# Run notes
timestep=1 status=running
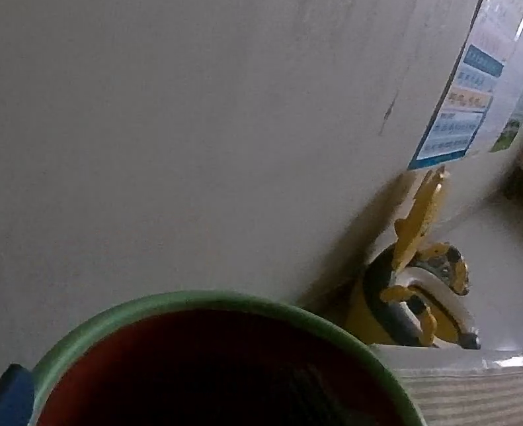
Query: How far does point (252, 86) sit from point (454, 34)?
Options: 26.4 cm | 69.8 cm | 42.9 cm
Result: 42.9 cm
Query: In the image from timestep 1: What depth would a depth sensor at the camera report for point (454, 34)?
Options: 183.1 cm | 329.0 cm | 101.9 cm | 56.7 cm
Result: 56.7 cm
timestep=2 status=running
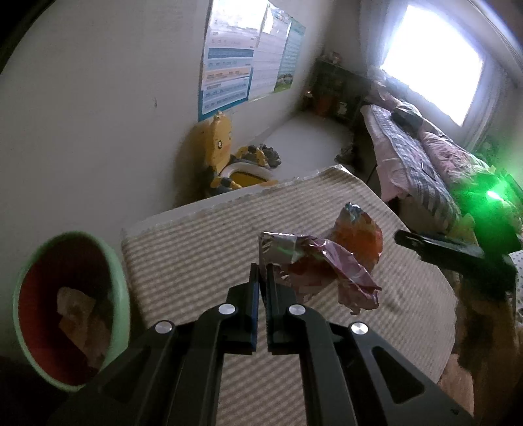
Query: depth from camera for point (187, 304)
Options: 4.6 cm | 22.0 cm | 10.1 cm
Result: 22.0 cm
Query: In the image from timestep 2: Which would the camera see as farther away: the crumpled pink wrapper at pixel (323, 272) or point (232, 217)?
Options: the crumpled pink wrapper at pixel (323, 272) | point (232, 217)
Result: point (232, 217)
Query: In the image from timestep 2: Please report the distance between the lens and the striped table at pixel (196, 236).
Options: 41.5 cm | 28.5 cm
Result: 28.5 cm
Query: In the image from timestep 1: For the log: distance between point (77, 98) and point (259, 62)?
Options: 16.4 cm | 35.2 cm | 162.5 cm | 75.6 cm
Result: 16.4 cm
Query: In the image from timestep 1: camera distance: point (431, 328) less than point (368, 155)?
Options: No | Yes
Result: No
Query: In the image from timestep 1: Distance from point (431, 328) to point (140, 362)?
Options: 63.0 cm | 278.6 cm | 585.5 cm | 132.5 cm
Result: 63.0 cm
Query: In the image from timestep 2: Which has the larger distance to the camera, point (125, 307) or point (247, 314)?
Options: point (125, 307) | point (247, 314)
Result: point (125, 307)
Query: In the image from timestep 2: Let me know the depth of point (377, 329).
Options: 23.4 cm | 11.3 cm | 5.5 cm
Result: 23.4 cm
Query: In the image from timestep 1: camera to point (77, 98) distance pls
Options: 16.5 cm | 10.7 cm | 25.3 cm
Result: 25.3 cm
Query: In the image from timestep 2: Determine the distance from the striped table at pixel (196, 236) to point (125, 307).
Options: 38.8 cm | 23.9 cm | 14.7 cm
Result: 14.7 cm
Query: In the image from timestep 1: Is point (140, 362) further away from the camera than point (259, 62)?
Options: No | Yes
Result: No
